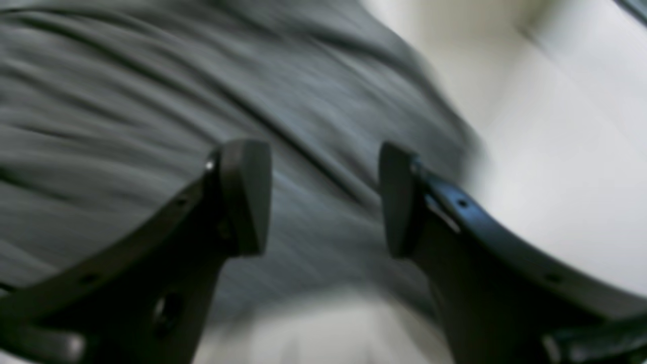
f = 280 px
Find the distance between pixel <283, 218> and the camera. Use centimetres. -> 21.8 centimetres
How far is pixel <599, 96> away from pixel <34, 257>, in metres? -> 0.592 metres
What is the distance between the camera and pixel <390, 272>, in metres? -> 0.215 metres
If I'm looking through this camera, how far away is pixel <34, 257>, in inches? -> 7.3 inches
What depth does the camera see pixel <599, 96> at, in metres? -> 0.346 metres
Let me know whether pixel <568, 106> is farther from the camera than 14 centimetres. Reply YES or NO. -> YES
